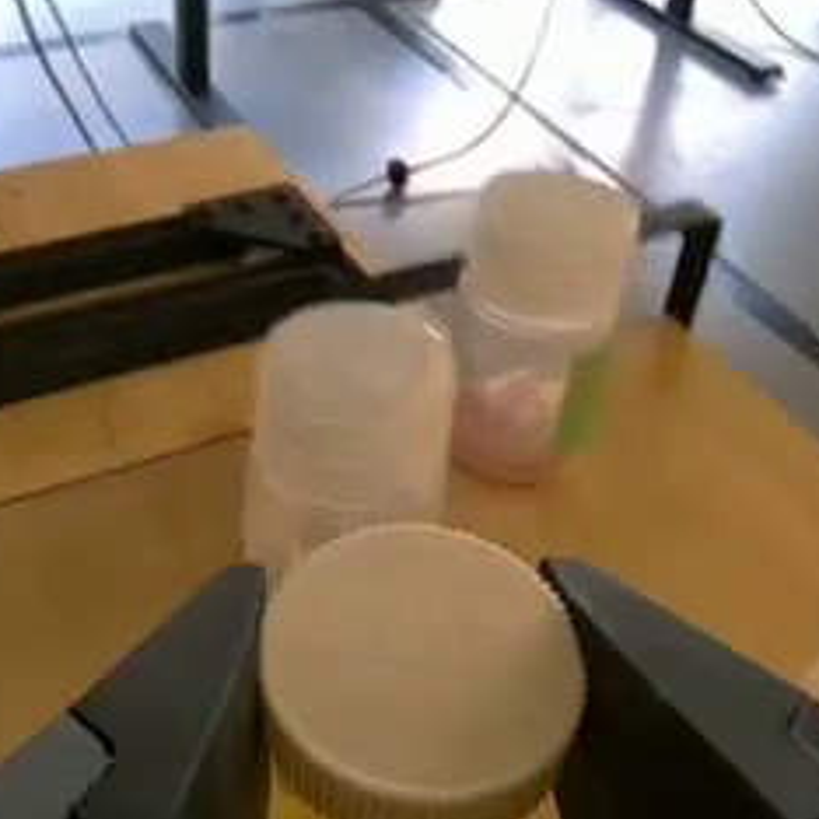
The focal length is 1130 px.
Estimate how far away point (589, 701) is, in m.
0.086
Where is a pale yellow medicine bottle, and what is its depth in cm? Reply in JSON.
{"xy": [390, 799], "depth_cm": 8.1}
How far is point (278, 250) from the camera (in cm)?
55.1
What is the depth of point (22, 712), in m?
0.199
